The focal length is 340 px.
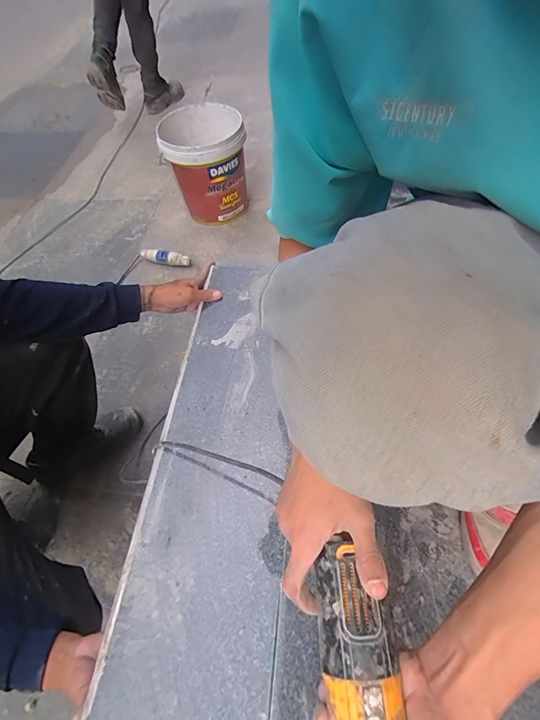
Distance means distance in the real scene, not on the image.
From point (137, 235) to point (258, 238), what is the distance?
48.3 cm

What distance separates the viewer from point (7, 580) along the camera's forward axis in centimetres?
52.6

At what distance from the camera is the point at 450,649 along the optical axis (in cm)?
25.1

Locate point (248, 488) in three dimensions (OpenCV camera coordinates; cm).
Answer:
(-3.0, 17.8, 47.3)

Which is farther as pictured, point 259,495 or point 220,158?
point 220,158

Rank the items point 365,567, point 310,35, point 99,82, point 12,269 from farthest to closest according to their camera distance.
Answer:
point 99,82 > point 12,269 > point 365,567 > point 310,35

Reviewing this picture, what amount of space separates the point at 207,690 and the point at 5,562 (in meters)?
0.398

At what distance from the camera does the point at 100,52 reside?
162.4 cm

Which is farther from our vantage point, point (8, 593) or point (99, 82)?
point (99, 82)

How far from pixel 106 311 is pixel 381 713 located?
607 millimetres

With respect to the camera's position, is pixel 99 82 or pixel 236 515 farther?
pixel 99 82

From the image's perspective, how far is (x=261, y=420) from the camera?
521mm

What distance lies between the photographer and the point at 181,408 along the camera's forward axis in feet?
1.757

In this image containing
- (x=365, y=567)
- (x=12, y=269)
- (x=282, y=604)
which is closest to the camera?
(x=365, y=567)

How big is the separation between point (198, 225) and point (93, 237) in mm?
426

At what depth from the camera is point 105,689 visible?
0.370m

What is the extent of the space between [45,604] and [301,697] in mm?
391

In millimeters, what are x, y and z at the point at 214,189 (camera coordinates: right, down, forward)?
(-195, -604, 1205)

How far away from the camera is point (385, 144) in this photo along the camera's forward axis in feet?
0.670

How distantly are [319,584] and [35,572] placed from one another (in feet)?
1.702

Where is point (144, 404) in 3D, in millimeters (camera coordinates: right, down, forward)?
(-360, 128, 977)

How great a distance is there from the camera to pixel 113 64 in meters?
1.765

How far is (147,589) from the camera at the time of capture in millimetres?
416
